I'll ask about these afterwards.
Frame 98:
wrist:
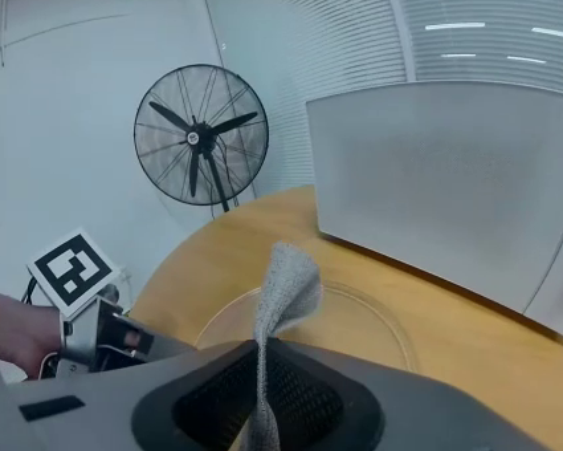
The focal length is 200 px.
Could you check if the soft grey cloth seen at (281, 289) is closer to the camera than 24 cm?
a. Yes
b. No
a
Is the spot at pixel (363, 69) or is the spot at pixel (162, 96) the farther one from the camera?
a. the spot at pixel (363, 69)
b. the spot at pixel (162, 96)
b
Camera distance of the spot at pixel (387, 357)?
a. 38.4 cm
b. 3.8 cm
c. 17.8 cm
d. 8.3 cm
c
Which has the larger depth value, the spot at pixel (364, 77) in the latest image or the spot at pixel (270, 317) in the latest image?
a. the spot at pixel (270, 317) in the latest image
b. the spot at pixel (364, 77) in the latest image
b
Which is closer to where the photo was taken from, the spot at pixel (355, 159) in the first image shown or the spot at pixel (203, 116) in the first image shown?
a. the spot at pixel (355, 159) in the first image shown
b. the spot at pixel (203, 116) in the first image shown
a
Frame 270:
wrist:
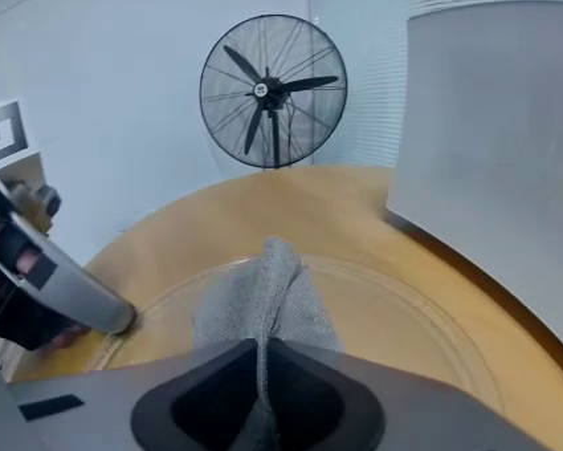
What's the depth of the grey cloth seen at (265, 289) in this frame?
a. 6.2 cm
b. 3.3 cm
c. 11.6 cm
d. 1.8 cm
c
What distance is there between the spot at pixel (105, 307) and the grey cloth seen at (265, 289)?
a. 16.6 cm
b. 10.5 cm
b
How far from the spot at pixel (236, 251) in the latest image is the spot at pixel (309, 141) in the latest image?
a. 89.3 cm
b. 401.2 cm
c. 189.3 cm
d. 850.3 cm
a
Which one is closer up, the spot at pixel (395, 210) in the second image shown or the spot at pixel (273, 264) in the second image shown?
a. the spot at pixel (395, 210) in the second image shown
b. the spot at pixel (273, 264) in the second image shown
b
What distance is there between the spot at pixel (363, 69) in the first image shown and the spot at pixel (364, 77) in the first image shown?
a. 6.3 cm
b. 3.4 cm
b
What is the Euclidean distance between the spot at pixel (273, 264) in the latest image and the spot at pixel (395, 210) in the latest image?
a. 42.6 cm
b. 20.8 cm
b
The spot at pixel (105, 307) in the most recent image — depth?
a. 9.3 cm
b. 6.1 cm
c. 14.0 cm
a
